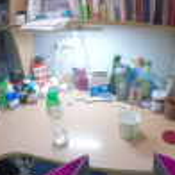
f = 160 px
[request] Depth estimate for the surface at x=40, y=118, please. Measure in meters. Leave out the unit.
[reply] 0.790
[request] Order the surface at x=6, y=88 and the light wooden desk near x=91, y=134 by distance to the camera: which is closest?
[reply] light wooden desk near x=91, y=134
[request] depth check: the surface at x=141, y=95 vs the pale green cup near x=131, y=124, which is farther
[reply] surface at x=141, y=95
